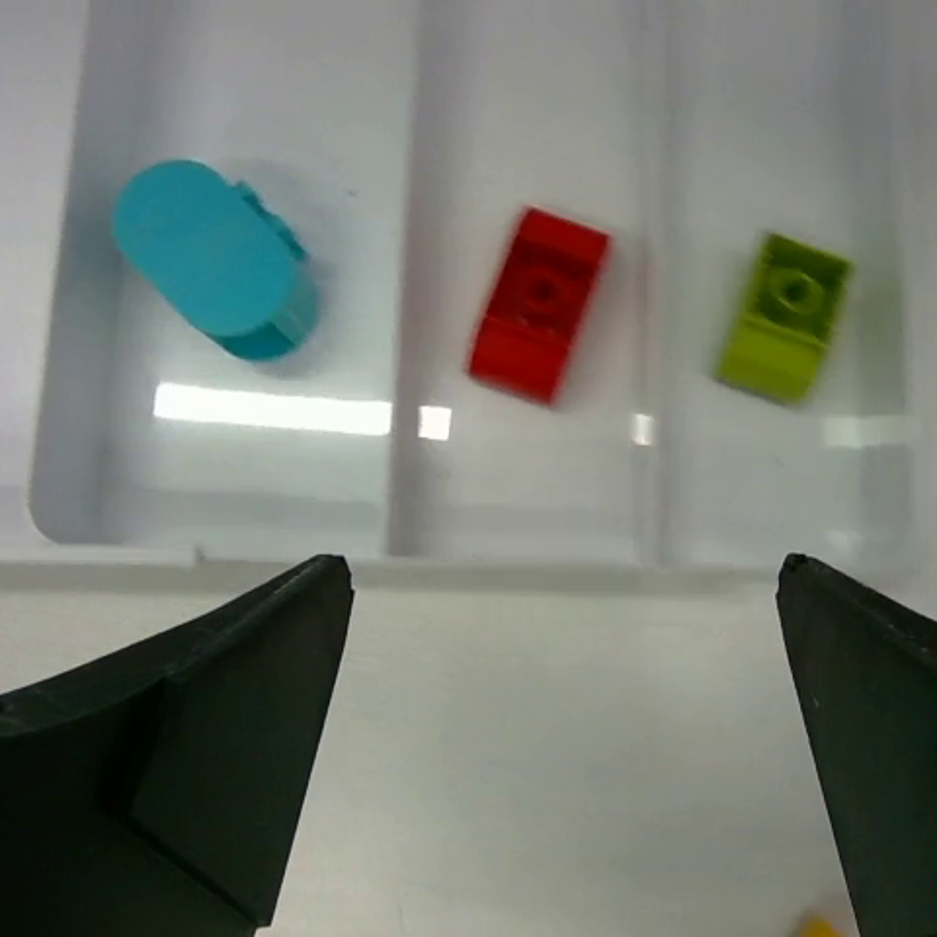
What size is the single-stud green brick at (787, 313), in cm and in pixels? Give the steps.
Real size ≈ 5.0 cm
Opposite edges: (759, 393), (812, 248)
Apparent size = √((812 − 759)² + (393 − 248)²) = 154 px
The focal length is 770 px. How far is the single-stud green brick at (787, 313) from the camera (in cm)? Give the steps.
Distance = focal length × real size / apparent size = 770 × 5.0 / 154 = 25.0 cm
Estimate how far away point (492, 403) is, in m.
0.263
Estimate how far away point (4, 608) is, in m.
0.250
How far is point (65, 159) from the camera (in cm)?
26.8
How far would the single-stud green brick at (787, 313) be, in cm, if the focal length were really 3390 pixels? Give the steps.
Distance = focal length × real size / apparent size = 3390 × 5.0 / 154 = 110.1 cm
